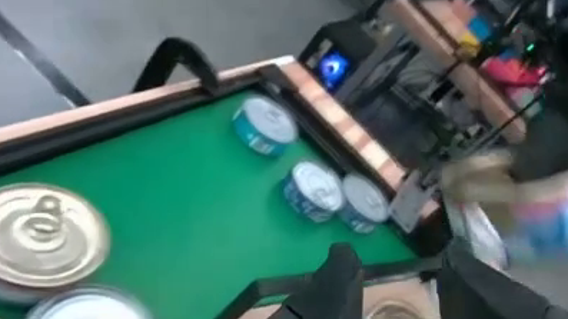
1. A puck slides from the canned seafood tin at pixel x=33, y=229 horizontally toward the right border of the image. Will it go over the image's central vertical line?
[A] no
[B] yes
[B]
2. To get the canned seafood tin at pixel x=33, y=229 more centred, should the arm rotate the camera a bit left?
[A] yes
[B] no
[A]
